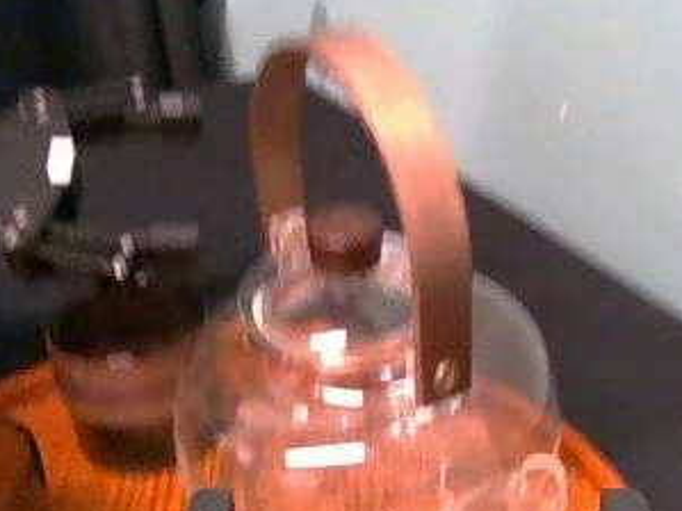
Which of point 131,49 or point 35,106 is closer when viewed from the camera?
point 35,106

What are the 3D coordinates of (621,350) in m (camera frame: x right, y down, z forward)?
(0.144, 0.049, 0.456)

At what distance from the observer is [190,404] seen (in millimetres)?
334

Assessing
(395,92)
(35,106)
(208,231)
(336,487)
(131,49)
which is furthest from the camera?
(131,49)

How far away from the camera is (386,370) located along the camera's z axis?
29.4 centimetres

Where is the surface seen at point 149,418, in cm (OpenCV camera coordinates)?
(-7.9, 6.7, 37.5)

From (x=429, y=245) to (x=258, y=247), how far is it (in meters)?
0.330

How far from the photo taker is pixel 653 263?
501mm

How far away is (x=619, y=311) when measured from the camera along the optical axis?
19.24 inches

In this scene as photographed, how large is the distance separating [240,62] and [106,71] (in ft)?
0.510

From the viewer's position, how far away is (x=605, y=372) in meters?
0.441

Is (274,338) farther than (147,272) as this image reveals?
No

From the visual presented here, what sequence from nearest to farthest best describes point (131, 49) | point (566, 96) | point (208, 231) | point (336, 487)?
point (336, 487), point (566, 96), point (208, 231), point (131, 49)

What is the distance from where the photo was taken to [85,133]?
408 mm

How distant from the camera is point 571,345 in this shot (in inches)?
18.25

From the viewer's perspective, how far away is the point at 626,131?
494 mm

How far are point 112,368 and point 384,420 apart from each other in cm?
13.0

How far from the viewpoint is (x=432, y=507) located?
288 millimetres

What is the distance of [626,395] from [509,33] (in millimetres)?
257

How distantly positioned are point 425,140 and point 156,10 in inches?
33.14

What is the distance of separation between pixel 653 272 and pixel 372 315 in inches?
10.16

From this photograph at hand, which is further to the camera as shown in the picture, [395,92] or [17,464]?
[17,464]

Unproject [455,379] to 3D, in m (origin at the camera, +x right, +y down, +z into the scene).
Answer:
(0.036, 0.039, 0.282)
